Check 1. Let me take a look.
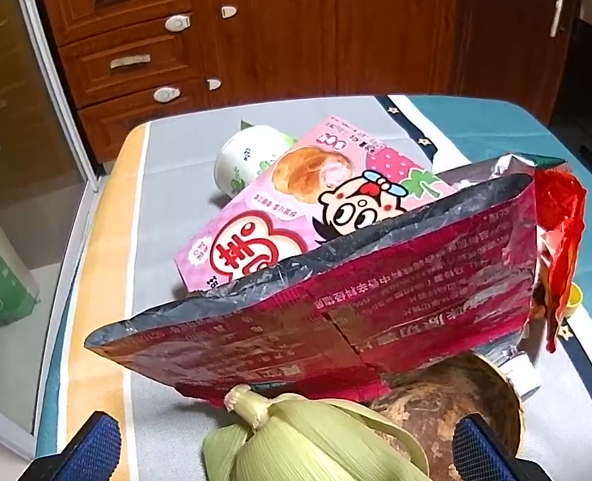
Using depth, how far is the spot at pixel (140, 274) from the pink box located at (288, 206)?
15 cm
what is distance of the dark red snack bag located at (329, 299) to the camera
14 cm
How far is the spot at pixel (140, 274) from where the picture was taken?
32 cm
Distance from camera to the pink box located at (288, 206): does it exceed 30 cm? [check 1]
No
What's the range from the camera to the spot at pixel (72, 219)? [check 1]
117 cm
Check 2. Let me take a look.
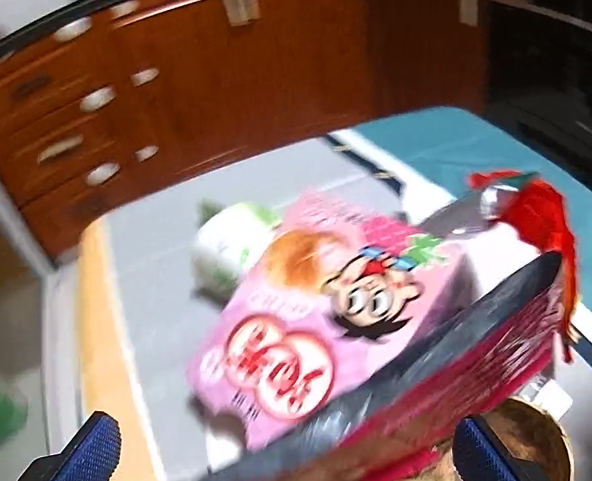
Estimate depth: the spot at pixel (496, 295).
12 cm
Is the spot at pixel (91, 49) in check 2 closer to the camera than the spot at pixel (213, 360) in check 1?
No
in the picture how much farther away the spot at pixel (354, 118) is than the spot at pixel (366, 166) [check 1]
27 cm
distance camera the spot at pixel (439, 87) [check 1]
134 cm
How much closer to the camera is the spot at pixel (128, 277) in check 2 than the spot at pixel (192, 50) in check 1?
70 cm
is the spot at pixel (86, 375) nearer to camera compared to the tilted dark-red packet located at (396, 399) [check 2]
No
